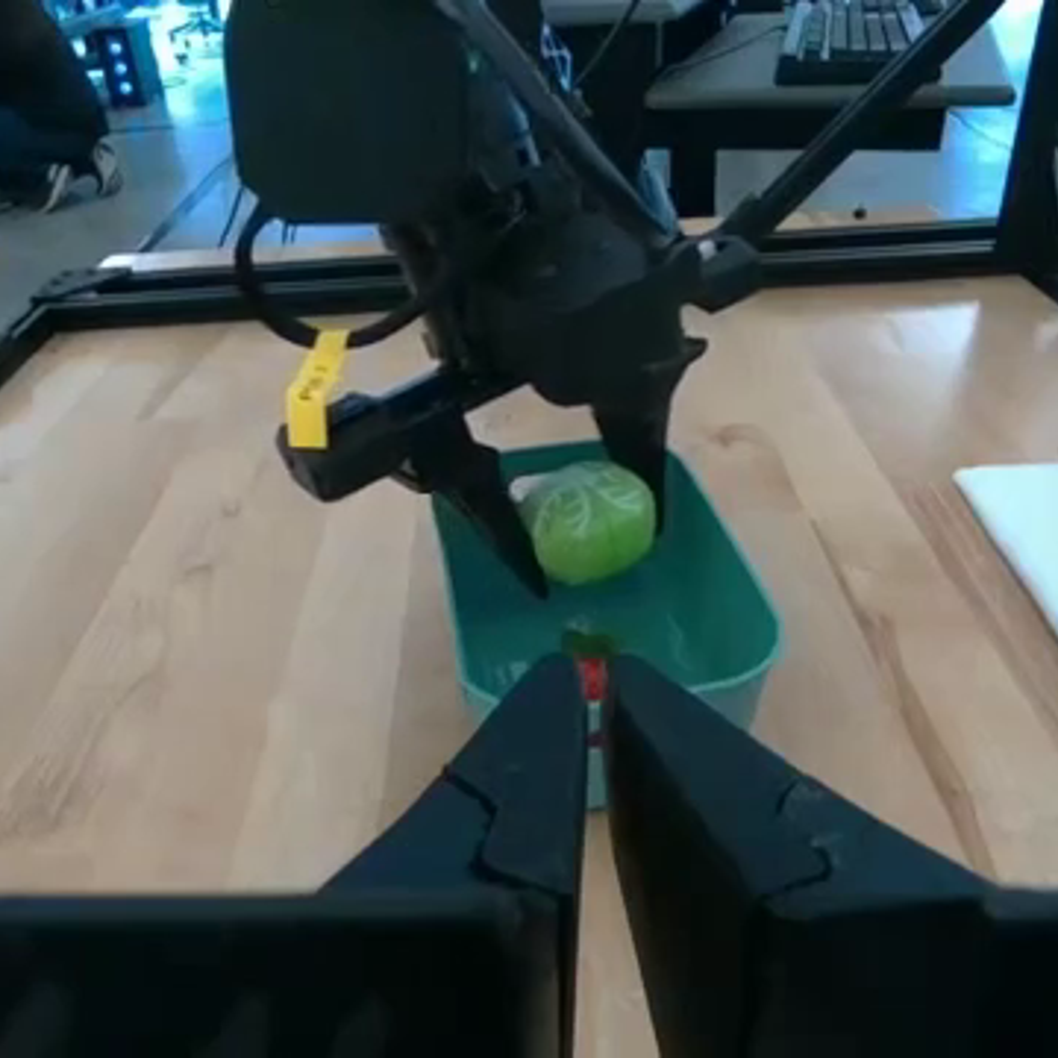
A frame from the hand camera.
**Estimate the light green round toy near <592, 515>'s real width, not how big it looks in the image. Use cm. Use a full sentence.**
The real-world width of the light green round toy near <592, 515> is close to 4.6 centimeters.

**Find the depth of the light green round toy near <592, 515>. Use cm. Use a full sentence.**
Along the camera's viewing axis, the light green round toy near <592, 515> is 33.0 centimeters out.

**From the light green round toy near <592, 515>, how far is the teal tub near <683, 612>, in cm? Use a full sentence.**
The straight-line distance between the light green round toy near <592, 515> and the teal tub near <683, 612> is 7.0 centimeters.

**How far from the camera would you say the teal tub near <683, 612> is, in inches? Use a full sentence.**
In this image, the depth of the teal tub near <683, 612> is roughly 14.7 inches.

